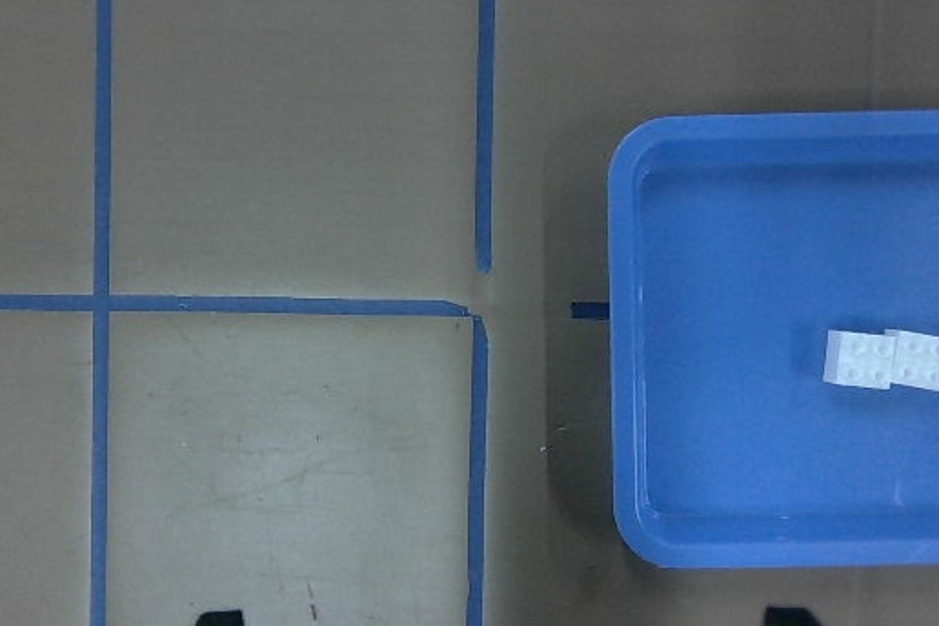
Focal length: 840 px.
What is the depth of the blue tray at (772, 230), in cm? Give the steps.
Physical size: about 26.5 cm
Opposite edges: (815, 115), (815, 565)
Apparent size = 565 - 115 = 450 px
Depth = focal length * physical size / apparent size = 840 * 26.5 / 450 = 49.5 cm
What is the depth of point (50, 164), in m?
0.539
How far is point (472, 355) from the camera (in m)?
0.535
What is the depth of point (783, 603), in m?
0.534
